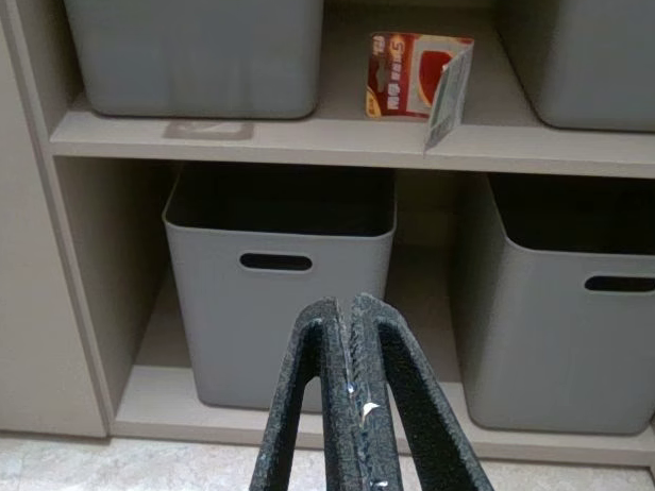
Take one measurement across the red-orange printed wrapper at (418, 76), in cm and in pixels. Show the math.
True size ≈ 7.8 cm
Opposite edges: (415, 116), (422, 34)
Size in pixels = √((422 - 415)² + (116 - 34)²) = 82 px
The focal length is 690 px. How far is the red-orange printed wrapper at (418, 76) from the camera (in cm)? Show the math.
Distance from the camera = focal length · true size / size in pixels = 690 · 7.8 / 82 = 65.6 cm
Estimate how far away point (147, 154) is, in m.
0.670
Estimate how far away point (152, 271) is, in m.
1.042
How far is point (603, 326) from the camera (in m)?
0.776
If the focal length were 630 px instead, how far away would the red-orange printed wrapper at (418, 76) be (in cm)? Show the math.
Distance from the camera = focal length · true size / size in pixels = 630 · 7.8 / 82 = 59.9 cm
